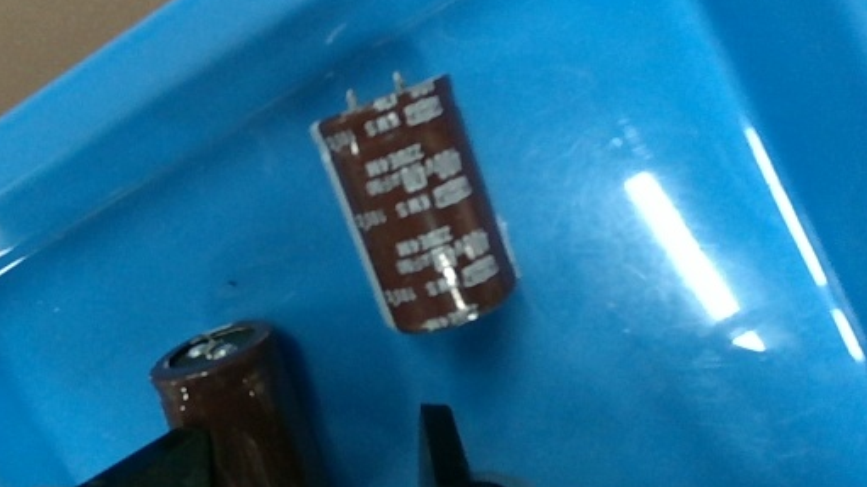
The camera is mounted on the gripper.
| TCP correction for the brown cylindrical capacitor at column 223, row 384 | 1 inch left / 1 inch up |
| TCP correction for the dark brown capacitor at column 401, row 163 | 1 inch right / 3 inches up |
